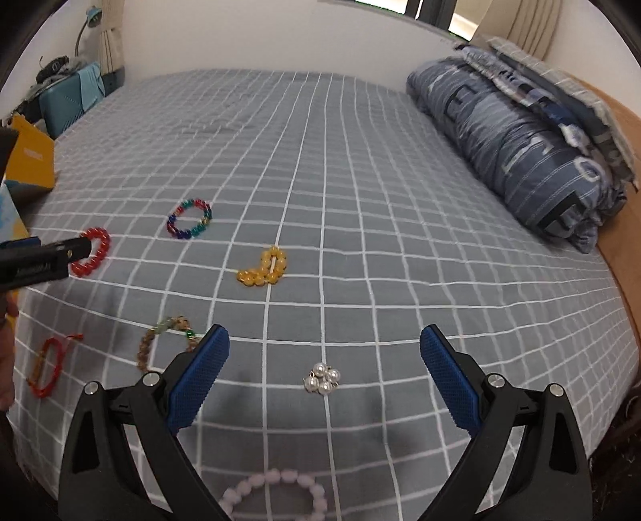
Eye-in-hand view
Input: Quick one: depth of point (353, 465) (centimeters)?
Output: 13.9 cm.
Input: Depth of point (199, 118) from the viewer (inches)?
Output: 20.5 in.
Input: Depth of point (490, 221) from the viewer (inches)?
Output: 16.1 in.
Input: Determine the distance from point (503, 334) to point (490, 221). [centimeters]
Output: 26.3 cm.
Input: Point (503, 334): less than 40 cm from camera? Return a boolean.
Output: True
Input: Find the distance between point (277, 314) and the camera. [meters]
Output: 0.211 m.
